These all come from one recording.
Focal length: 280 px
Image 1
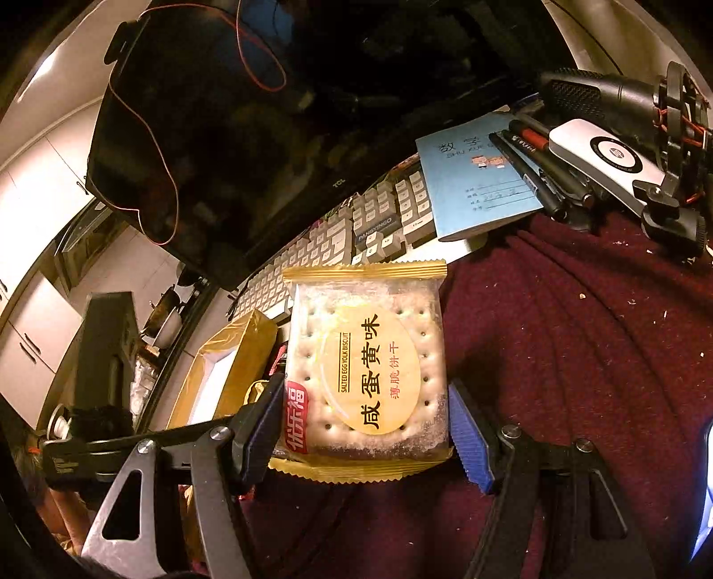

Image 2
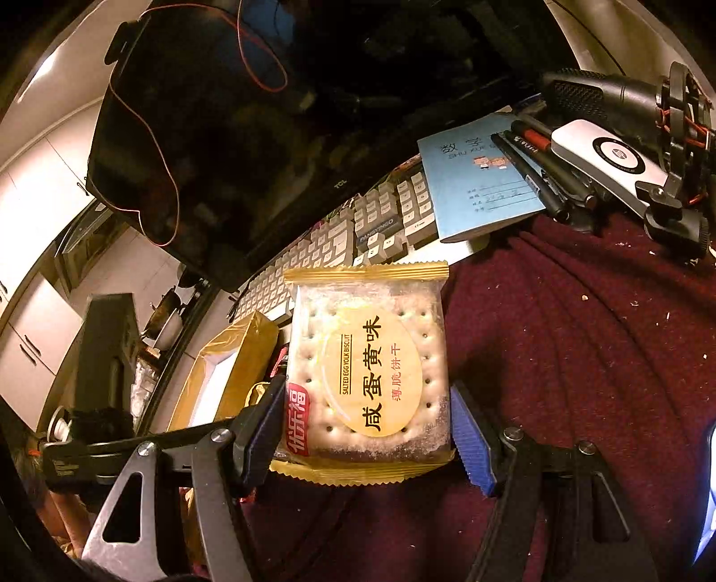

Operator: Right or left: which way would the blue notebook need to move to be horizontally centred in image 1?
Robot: left
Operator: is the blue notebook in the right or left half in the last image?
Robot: right
